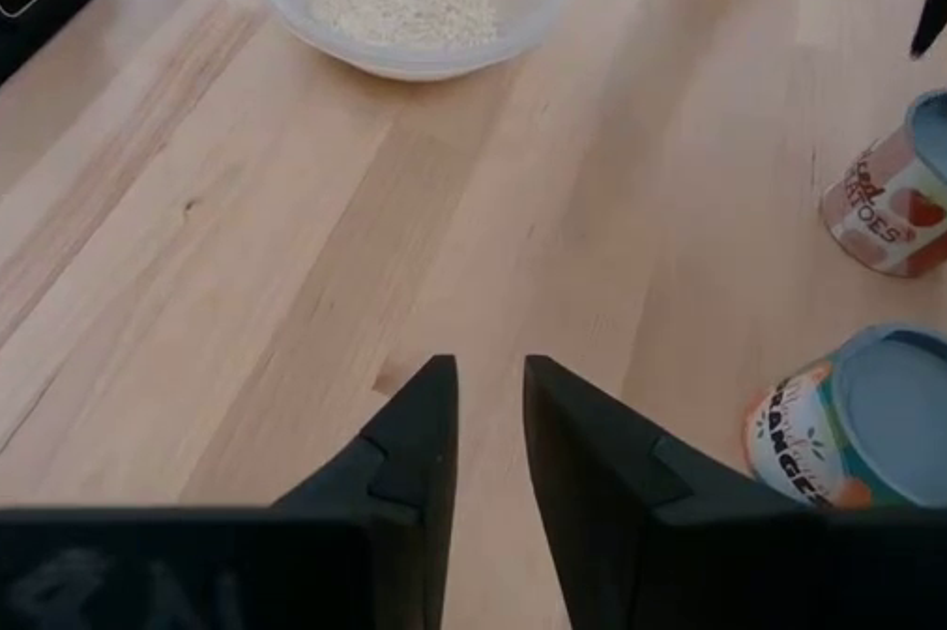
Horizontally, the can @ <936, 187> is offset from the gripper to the right.
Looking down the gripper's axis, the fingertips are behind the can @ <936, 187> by 15.0 cm.
